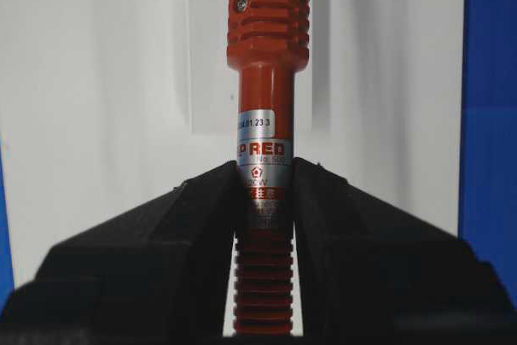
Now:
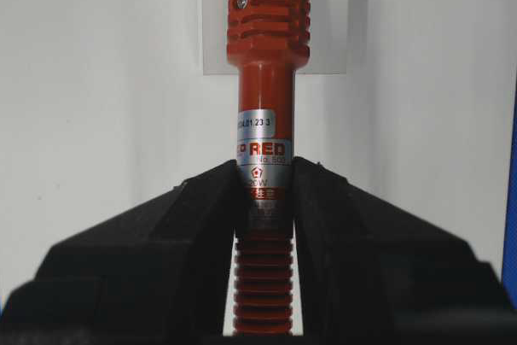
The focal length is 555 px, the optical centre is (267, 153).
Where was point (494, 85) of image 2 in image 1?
[441, 134]
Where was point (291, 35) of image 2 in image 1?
moved
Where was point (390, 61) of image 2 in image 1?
[351, 116]
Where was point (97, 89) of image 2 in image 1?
[103, 145]
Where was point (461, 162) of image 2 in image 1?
[416, 200]
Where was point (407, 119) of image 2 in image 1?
[367, 164]
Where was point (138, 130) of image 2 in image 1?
[138, 178]
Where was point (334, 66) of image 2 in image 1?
[302, 122]
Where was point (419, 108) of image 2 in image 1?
[377, 155]
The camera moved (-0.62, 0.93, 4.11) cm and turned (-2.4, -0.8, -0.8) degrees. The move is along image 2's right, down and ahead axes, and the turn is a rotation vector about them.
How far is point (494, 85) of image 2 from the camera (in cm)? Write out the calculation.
Match in image 1: (441, 134)
Lens distortion: small
With the camera's turn undone = (441, 134) rotated by (2.4, 0.8, 0.8) degrees = (450, 113)
Shift in x = 450 − 494 = -44 px
Pixels from centre = 450 − 267 = 183 px
Depth = (focal length × move right − pixels from centre × move ahead) / shift = (555 × (-0.62) − 183 × 4.11) / (-44) = (-344.1 − 752.13) / (-44) = -1096.23 / (-44) = 24.9 cm
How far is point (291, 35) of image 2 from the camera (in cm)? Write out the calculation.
Match in image 1: it moved, so can't triangulate
Depth ≈ 15.4 cm
